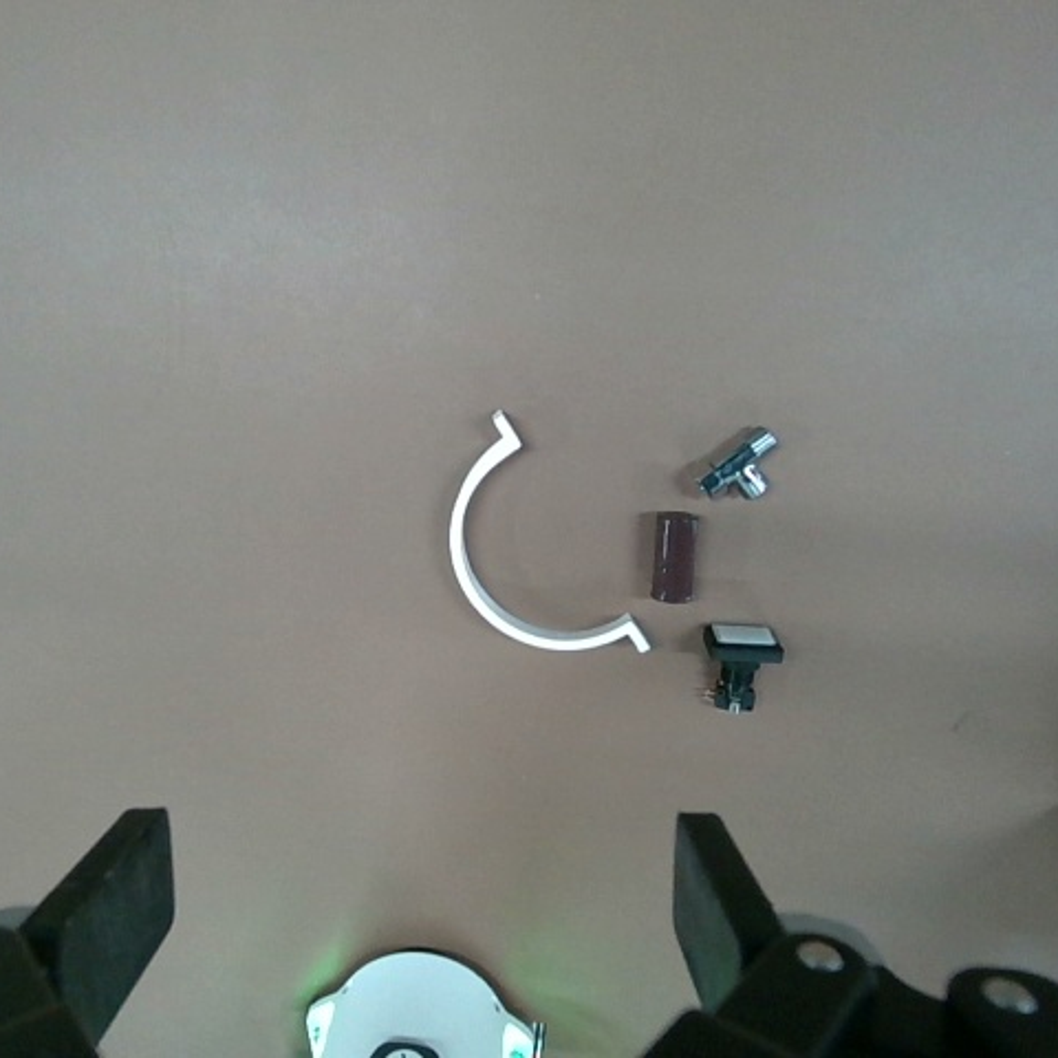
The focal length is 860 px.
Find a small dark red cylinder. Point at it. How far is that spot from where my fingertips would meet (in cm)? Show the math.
Where the fingertips would meet: at (422, 861), depth ≈ 16.4 cm
Small dark red cylinder: at (677, 527), depth ≈ 59.0 cm
Forward = object depth - fingertip depth = 59.0 - 16.4 = 42.6 cm
Right of the fingertips ≈ 14.9 cm
Down from the fingertips ≈ -7.0 cm
Total distance = sqrt(forward^2 + right^2 + down^2) = sqrt(42.6^2 + 14.9^2 + (-7.0)^2) = 45.7 cm
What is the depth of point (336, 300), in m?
0.60
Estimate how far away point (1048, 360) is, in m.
0.57
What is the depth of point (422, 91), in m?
0.56
